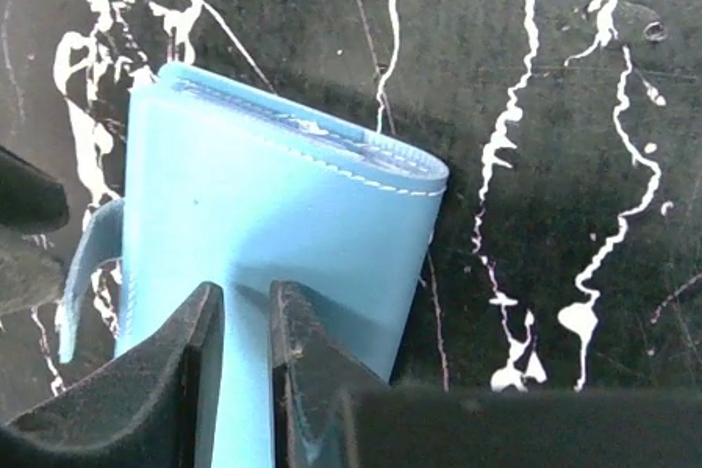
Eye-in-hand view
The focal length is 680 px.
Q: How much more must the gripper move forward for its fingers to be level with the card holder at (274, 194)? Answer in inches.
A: About 0.6 in.
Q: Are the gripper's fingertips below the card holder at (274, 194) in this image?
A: Yes.
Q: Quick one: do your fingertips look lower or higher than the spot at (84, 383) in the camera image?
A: Higher.
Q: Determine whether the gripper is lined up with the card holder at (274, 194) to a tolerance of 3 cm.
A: Yes.
